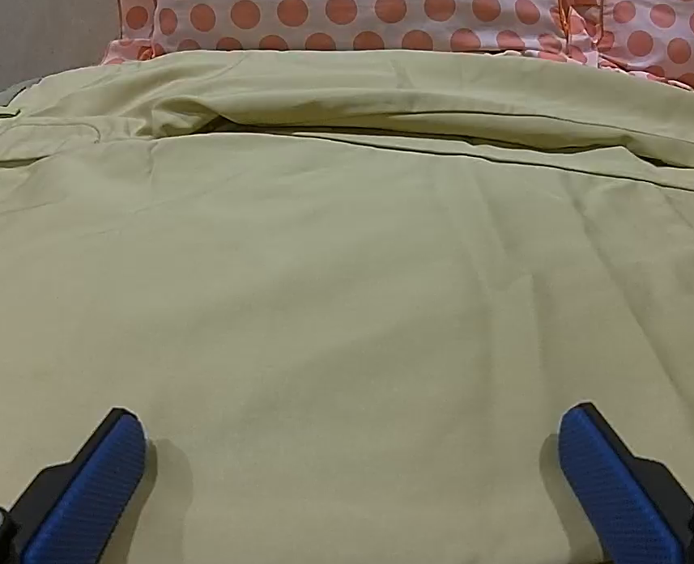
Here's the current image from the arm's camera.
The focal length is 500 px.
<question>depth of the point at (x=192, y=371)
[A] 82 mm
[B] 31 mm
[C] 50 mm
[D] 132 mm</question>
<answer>[D] 132 mm</answer>
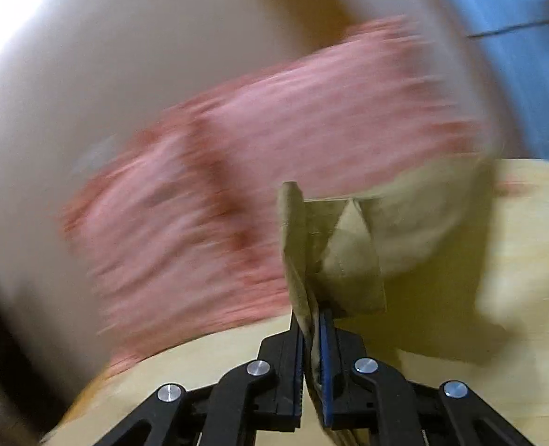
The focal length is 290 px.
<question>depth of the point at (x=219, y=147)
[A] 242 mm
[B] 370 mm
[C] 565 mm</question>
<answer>[C] 565 mm</answer>
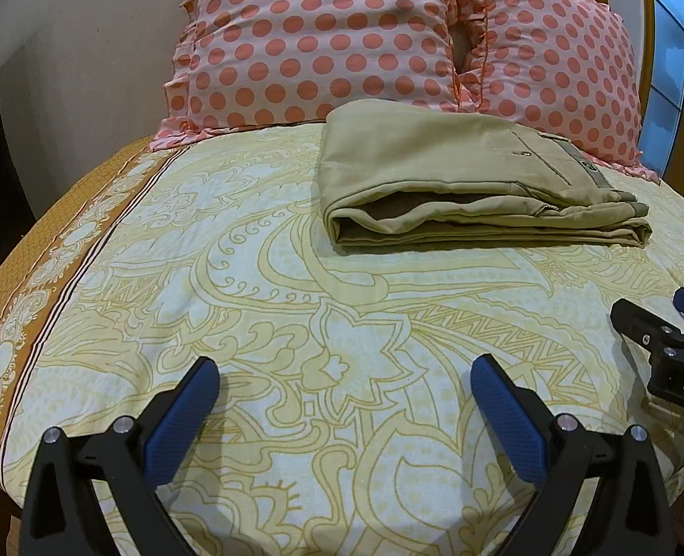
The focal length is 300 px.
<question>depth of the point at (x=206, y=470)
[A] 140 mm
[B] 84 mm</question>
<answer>[B] 84 mm</answer>
